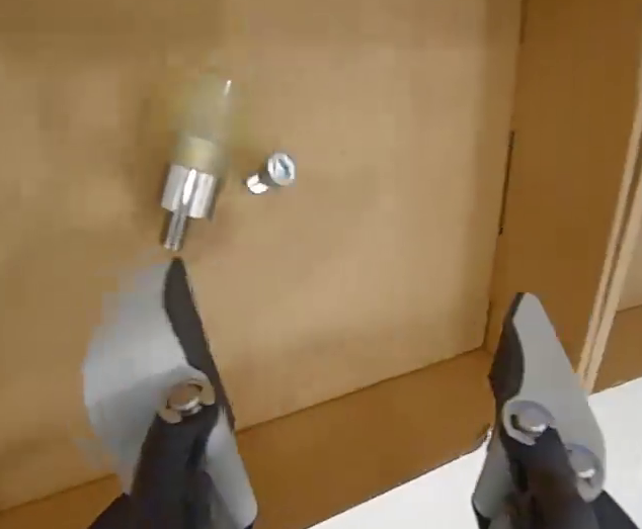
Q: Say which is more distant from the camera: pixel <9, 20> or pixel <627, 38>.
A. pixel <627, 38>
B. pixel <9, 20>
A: A
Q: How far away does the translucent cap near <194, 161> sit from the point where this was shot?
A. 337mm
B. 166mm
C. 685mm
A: B
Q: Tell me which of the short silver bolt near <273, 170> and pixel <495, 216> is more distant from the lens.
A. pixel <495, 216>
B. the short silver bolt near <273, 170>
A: A
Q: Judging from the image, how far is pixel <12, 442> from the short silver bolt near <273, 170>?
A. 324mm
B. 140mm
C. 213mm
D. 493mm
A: B
